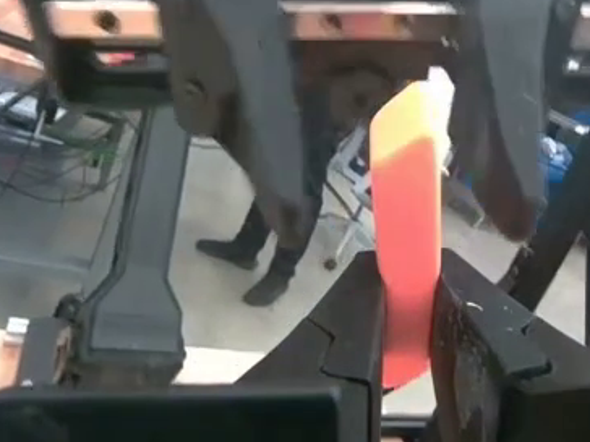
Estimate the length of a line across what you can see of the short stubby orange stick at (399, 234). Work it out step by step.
Real span ≈ 1.1 cm
Edge pixels: (376, 234), (440, 234)
Span in pixels = 440 − 376 = 64 px
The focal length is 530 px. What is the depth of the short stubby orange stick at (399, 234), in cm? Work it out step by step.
Distance = focal length × real span ÷ span in pixels = 530 × 1.1 ÷ 64 = 9.1 cm
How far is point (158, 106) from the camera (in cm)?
16.3
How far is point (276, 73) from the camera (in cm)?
10.7
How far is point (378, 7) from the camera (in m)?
0.15
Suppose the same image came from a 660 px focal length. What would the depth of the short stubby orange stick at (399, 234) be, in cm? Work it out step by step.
Distance = focal length × real span ÷ span in pixels = 660 × 1.1 ÷ 64 = 11.3 cm
